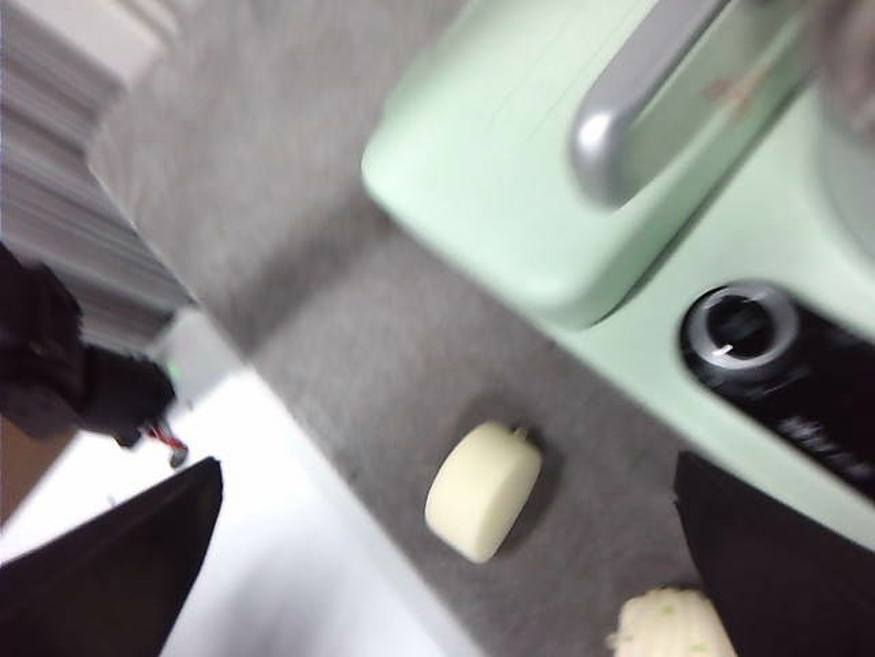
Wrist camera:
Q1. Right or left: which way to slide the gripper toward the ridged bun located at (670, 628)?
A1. right

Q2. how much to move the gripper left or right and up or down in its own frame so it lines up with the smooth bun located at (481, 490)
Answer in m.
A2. 0.015 m to the right, 0.105 m down

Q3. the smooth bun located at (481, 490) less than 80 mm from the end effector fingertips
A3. no

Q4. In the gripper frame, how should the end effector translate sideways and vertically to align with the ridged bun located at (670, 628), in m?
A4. 0.088 m to the right, 0.131 m down

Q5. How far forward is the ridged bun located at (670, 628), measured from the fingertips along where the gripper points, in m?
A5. 0.083 m

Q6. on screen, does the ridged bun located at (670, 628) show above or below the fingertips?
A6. below

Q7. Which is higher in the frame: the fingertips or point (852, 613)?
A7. the fingertips

